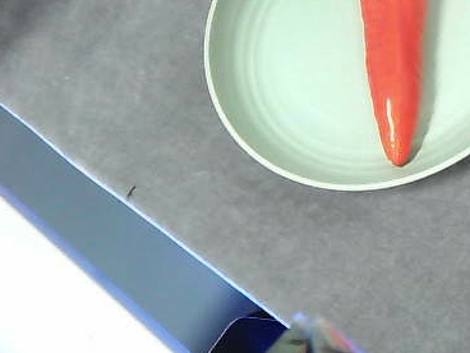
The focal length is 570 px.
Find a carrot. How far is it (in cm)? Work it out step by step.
Location: (391, 30)
Opposite edges: (365, 43), (423, 41)
Size in pixels = √((423 − 365)² + (43 − 41)²) = 58 px
Actual size ≈ 3.2 cm
Distance from the camera = focal length × actual size ÷ size in pixels = 570 × 3.2 ÷ 58 = 31.4 cm
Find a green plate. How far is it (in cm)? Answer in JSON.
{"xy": [288, 60], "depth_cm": 35.9}
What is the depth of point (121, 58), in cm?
40.2
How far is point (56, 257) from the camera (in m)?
0.38
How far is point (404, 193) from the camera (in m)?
0.32
